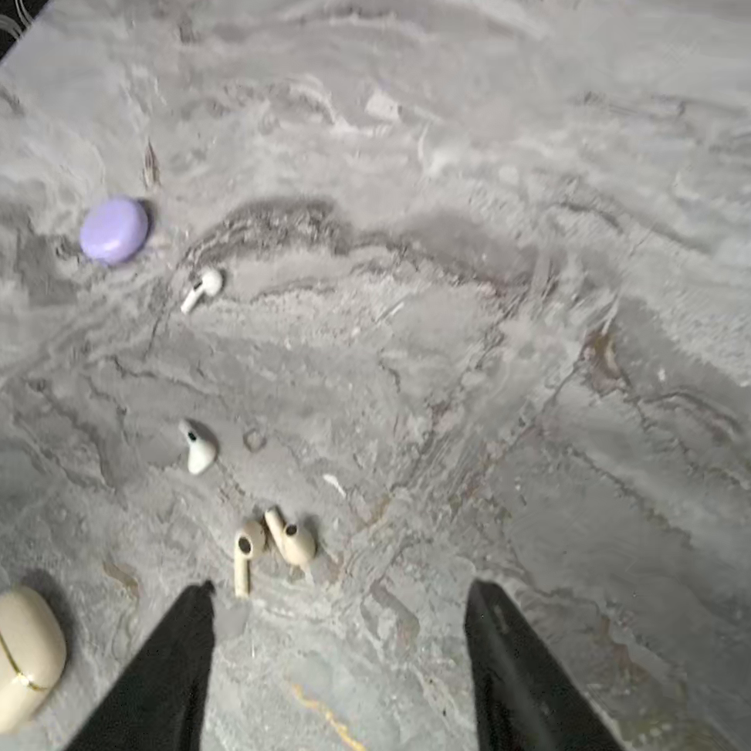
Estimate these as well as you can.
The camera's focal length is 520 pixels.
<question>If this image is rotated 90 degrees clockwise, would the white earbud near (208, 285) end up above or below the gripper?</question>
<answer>Above</answer>
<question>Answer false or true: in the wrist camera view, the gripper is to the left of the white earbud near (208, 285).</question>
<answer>False</answer>
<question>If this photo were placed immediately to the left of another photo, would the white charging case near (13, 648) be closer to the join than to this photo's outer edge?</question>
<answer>No</answer>
